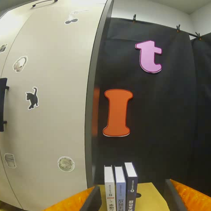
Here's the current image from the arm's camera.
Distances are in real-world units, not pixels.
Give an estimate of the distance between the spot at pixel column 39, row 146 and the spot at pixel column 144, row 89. distance from the spot at pixel column 39, row 146 to the spot at pixel column 144, row 89 is roughly 741 millimeters
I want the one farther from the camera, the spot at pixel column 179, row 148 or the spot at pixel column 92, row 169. Of the spot at pixel column 179, row 148 and the spot at pixel column 92, row 169, the more distant from the viewpoint is the spot at pixel column 179, row 148.
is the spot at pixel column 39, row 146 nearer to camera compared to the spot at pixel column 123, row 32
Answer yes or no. yes
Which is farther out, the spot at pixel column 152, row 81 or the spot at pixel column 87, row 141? Of the spot at pixel column 152, row 81 and the spot at pixel column 87, row 141, the camera is farther from the spot at pixel column 152, row 81.
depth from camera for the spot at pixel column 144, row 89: The spot at pixel column 144, row 89 is at a depth of 884 millimeters.
